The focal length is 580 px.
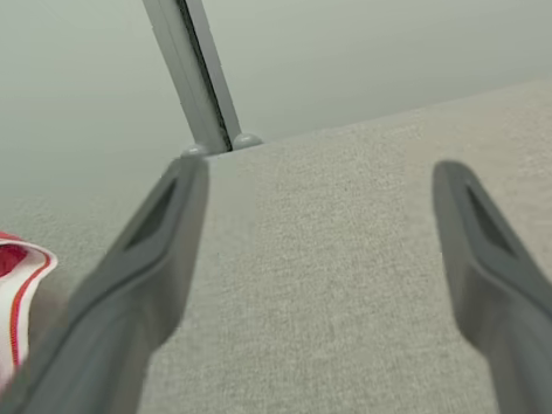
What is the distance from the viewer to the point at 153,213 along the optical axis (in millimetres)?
93

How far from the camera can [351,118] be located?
737 millimetres

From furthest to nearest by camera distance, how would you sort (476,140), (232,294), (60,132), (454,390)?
(60,132) → (476,140) → (232,294) → (454,390)

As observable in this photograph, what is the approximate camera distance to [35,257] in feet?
1.01

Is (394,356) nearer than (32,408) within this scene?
No

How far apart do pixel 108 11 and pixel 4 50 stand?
14.1 cm

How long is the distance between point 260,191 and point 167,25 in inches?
15.26

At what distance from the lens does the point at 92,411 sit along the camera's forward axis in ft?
0.22

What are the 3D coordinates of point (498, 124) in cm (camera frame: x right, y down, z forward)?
(15.2, -5.6, 37.7)

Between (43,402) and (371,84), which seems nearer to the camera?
(43,402)

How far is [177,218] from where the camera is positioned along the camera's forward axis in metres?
0.09

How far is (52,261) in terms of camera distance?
0.30m

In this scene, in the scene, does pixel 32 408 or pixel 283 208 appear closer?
pixel 32 408

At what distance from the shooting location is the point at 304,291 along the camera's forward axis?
283 mm

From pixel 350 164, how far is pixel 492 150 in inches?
3.63

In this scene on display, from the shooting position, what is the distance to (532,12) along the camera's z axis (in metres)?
0.65

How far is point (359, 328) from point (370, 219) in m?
0.08

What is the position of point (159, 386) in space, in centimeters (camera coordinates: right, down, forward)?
(-4.9, 7.6, 25.9)

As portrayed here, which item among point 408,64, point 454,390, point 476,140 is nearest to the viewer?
point 454,390

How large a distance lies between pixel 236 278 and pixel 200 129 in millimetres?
481

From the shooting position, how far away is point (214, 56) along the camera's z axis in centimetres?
70.0

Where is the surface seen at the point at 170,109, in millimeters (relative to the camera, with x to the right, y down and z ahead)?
(-134, -126, 740)

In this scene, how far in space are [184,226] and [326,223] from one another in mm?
239
